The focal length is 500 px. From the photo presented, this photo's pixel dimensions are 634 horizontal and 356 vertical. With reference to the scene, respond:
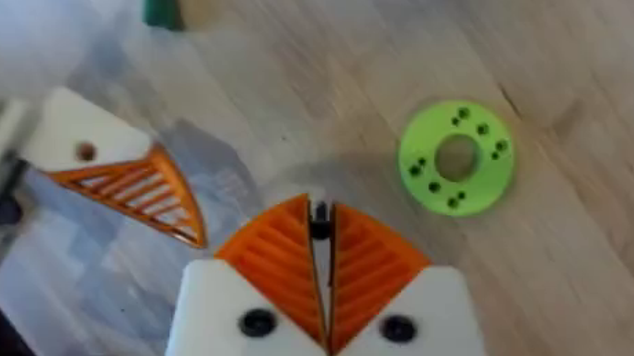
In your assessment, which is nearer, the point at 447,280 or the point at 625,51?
the point at 447,280

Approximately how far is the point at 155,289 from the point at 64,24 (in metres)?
0.228

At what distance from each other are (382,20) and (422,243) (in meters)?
0.183

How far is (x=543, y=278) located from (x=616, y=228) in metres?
0.071

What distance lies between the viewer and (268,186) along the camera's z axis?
415 mm

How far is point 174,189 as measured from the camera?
0.848 feet

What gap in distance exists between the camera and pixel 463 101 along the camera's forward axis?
40.6cm

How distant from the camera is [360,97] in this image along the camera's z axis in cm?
40.8

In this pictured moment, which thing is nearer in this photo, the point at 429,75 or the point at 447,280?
the point at 447,280

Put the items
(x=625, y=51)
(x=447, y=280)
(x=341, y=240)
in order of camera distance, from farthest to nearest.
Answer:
(x=625, y=51) → (x=341, y=240) → (x=447, y=280)

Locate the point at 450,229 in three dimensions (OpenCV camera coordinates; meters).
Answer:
(0.109, 0.043, 0.413)

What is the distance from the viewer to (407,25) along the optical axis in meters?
0.403

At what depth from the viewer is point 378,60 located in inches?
15.97

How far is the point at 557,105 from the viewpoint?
1.328 ft

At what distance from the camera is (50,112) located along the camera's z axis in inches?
9.42

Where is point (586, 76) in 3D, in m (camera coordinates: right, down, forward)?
(0.215, -0.081, 0.403)

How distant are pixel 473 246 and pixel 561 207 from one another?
0.255 ft

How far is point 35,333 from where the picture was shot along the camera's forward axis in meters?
0.427

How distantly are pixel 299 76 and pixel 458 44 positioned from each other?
5.06 inches

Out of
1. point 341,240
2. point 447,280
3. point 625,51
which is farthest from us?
point 625,51

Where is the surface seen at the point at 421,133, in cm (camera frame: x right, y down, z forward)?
(8.0, -3.5, 39.1)

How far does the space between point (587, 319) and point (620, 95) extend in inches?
7.25

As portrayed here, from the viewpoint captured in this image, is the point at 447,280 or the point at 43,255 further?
the point at 43,255
